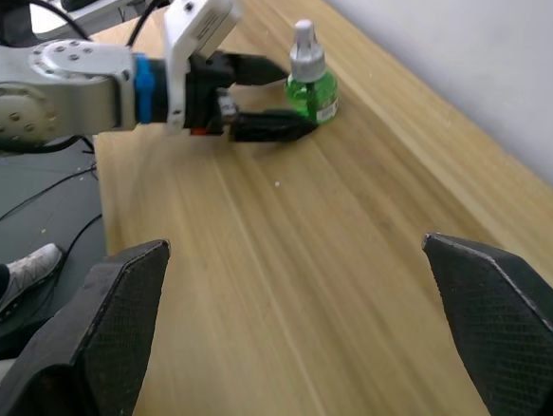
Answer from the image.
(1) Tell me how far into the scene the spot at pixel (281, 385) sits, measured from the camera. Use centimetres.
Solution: 21.1 centimetres.
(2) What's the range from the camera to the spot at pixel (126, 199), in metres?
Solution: Roughly 0.324 metres.
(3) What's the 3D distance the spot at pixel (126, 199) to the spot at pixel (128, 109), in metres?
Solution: About 0.087 metres.
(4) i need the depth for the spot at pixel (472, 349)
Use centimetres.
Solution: The spot at pixel (472, 349) sits about 8.1 centimetres away.
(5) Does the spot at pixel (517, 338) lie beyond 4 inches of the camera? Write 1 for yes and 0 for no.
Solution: 0
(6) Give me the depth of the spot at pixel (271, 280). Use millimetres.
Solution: The camera is 250 millimetres from the spot at pixel (271, 280).
